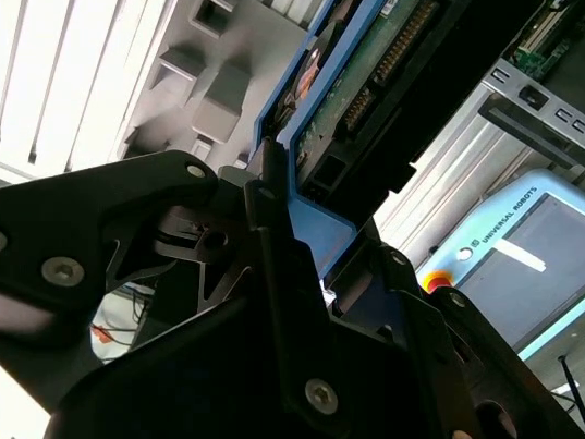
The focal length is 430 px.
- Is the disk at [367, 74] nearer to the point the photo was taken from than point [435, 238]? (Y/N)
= Y.
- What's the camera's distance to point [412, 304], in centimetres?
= 10.5
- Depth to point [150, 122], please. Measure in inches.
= 17.5
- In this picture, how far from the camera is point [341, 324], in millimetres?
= 94
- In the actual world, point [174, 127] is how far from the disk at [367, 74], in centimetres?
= 35.9
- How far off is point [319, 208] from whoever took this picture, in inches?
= 5.2
